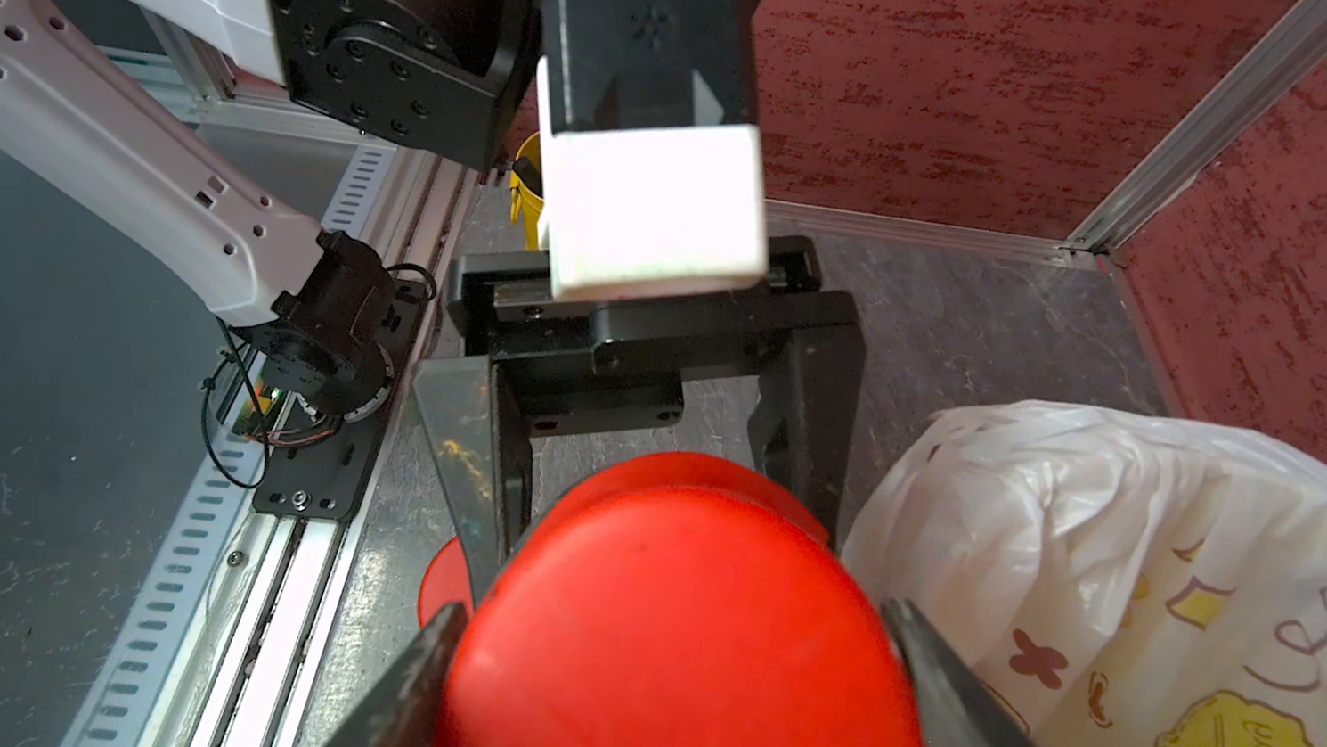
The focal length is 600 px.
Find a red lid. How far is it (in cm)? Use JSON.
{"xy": [678, 698], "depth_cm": 7.2}
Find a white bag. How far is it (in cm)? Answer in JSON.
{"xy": [1224, 638], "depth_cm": 22.8}
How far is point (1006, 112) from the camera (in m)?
0.61
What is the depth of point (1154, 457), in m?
0.20
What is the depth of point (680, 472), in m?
0.10
